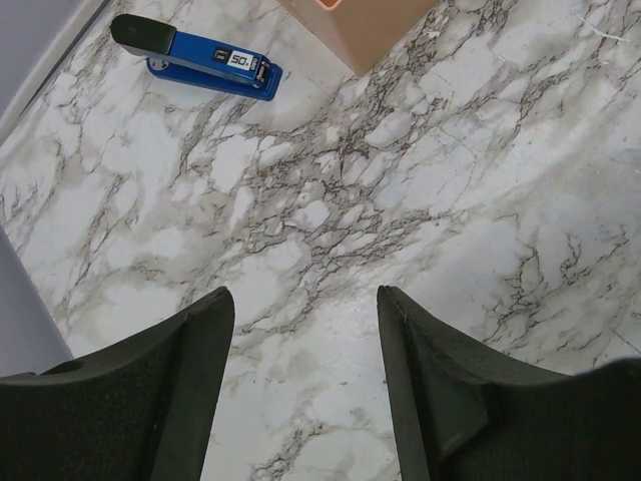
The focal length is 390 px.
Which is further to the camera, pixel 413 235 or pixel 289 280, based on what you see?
pixel 289 280

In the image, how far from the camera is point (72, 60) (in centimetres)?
44.2

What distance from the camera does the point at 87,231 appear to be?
0.413 metres

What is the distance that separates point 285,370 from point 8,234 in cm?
37.5

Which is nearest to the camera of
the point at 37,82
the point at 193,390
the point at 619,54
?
the point at 193,390

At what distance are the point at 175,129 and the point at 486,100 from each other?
0.285m

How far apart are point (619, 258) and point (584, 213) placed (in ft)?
0.119

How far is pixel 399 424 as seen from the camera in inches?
4.43

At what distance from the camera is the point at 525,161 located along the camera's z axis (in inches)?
11.15

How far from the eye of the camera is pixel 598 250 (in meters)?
0.264

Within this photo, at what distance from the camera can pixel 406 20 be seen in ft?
1.000

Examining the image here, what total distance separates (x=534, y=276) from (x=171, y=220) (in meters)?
0.317

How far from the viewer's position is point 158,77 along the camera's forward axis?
0.397 m

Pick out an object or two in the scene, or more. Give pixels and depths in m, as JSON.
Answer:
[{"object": "blue stapler", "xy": [200, 65], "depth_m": 0.333}]

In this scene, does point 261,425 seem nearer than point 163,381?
No

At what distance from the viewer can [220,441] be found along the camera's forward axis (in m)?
0.343

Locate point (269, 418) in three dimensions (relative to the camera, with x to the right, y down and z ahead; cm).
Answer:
(-4.6, 14.6, 33.0)

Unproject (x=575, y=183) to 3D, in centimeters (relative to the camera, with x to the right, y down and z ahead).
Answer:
(17.6, -4.3, 27.2)
